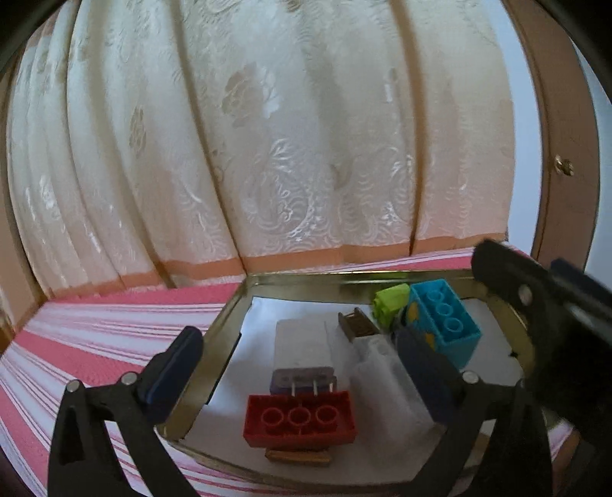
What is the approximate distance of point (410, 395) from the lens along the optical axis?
10.7 cm

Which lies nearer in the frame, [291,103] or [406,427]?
[406,427]

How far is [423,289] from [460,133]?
0.277m

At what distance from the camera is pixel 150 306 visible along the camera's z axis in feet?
1.036

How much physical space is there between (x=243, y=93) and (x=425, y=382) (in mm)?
327

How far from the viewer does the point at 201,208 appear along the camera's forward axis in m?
0.297

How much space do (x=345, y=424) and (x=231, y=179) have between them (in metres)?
0.305

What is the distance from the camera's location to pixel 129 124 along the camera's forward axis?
0.840 feet

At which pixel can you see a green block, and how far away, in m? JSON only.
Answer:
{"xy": [390, 302], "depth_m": 0.211}

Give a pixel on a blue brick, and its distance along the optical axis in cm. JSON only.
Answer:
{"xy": [446, 321], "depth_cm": 12.9}

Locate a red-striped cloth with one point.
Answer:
[96, 337]

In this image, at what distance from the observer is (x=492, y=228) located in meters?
0.346

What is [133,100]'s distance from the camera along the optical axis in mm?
219

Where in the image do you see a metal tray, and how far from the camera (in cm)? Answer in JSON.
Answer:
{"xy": [214, 340], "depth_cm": 18.9}

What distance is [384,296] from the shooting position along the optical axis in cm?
22.0

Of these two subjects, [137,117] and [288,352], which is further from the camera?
[137,117]

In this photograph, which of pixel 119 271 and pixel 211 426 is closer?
pixel 211 426

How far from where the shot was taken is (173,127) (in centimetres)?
23.5

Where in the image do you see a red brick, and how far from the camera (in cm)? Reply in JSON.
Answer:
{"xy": [300, 419], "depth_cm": 11.6}

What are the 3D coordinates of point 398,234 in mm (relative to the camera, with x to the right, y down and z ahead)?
(154, -42, 342)

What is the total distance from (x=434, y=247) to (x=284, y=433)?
0.365m

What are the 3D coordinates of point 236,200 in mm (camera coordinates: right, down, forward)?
(-89, -86, 312)

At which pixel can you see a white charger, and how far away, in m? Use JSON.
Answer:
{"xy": [302, 344], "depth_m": 0.148}
